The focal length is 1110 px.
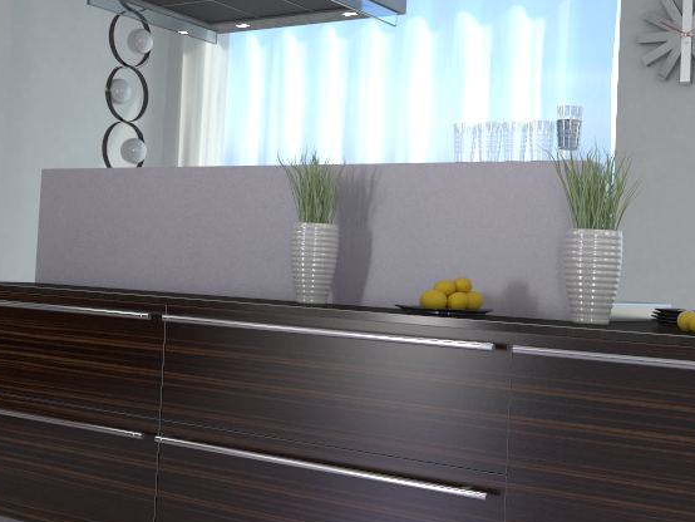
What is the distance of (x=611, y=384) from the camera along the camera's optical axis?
2588 mm

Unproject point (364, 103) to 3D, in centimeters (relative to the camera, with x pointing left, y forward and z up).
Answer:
(-11, 700, 99)

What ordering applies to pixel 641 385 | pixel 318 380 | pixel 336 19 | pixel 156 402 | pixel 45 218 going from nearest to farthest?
pixel 641 385
pixel 318 380
pixel 156 402
pixel 45 218
pixel 336 19

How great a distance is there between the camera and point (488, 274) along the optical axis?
3.27 meters

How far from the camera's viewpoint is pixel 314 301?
3396 millimetres

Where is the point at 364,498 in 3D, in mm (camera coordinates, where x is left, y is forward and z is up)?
(-42, 2916, -614)

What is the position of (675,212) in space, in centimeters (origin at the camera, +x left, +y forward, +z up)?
(-168, 587, 25)

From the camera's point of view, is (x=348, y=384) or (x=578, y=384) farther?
(x=348, y=384)

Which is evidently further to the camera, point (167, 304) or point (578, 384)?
point (167, 304)

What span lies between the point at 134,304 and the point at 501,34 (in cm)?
378

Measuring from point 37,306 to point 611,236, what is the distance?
1790 millimetres

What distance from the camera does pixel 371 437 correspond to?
2911 millimetres

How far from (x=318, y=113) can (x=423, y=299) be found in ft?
14.0

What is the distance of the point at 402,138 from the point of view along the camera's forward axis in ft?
22.4

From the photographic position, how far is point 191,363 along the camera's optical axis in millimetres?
3239

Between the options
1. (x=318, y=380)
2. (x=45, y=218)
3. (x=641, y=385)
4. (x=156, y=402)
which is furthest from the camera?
(x=45, y=218)

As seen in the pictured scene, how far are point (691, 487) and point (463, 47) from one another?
454cm

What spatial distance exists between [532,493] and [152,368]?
4.01 feet

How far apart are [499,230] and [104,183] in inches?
62.9

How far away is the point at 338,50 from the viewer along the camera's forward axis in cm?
706

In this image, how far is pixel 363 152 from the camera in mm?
6997

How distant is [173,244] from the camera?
12.8 ft

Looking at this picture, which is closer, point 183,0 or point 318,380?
point 318,380
